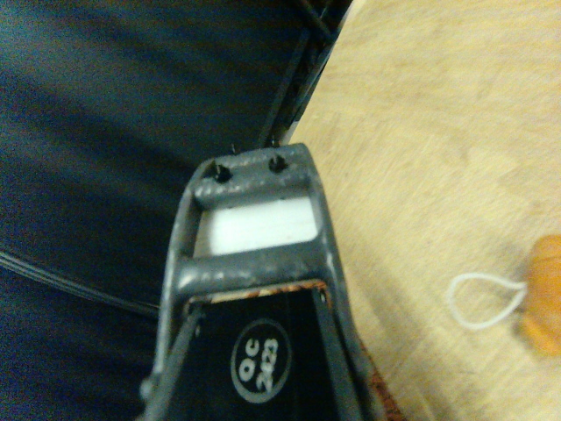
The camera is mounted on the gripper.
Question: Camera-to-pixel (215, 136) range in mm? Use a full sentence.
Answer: Measured from the camera, pixel (215, 136) is 675 millimeters away.

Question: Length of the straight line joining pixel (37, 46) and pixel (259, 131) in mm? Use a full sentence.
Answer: The real-world distance between pixel (37, 46) and pixel (259, 131) is approximately 511 millimeters.

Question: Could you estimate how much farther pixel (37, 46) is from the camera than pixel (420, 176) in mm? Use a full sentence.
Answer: The camera's distance to pixel (37, 46) is greater than its distance to pixel (420, 176) by 257 millimeters.

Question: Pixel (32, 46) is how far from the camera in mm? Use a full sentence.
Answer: From the viewpoint of this photo, pixel (32, 46) is 510 millimeters away.

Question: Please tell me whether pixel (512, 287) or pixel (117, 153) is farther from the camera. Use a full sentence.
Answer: Ranking pixel (512, 287) and pixel (117, 153) by depth, the farther comes out as pixel (117, 153).

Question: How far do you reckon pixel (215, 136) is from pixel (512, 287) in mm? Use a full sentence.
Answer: Measured point to point, pixel (215, 136) and pixel (512, 287) are 628 millimeters apart.

